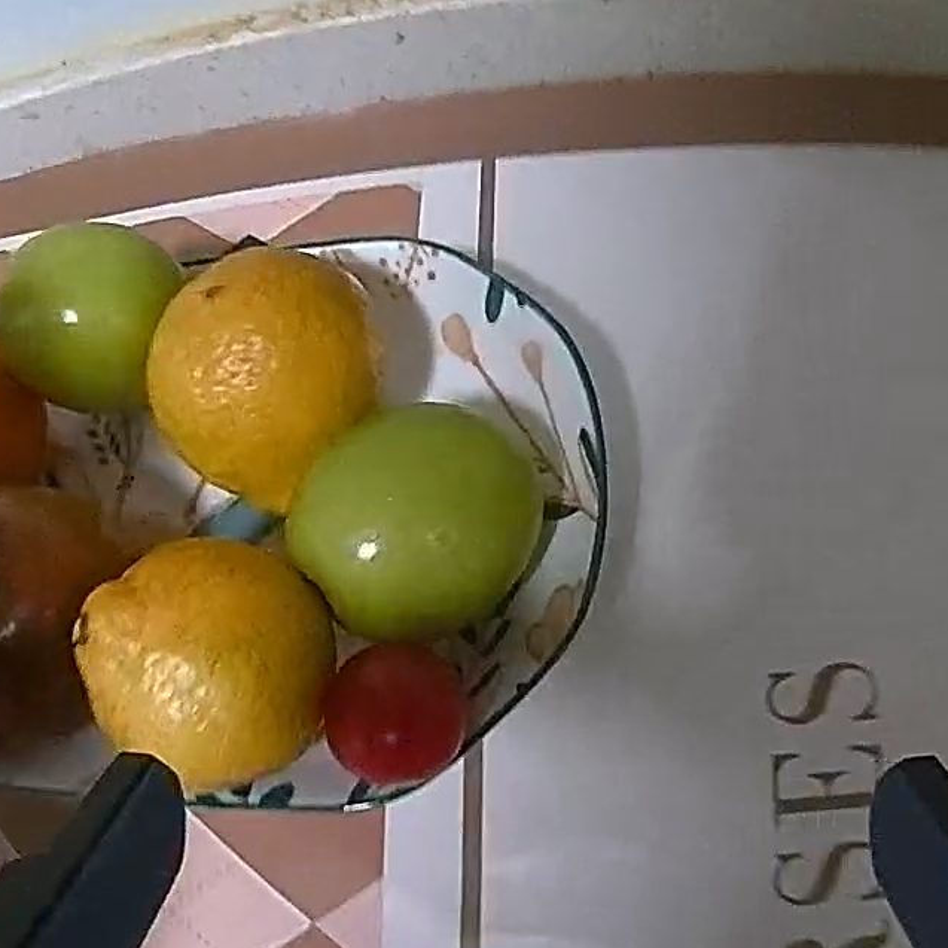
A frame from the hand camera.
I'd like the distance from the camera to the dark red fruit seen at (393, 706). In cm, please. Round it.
18 centimeters
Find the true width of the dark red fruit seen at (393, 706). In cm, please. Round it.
3 centimeters
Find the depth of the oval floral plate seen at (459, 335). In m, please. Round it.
0.25 meters
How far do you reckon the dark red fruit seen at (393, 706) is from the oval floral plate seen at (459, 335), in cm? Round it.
11 centimeters
